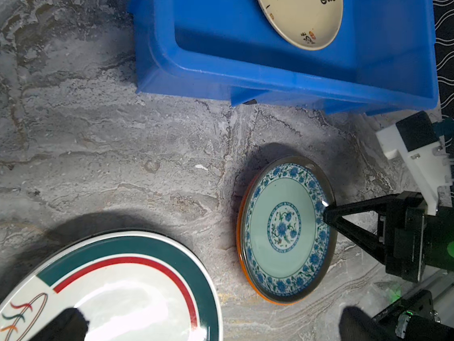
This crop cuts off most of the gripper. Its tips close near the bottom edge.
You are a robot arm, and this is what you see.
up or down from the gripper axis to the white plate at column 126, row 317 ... down
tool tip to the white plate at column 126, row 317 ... 16 cm
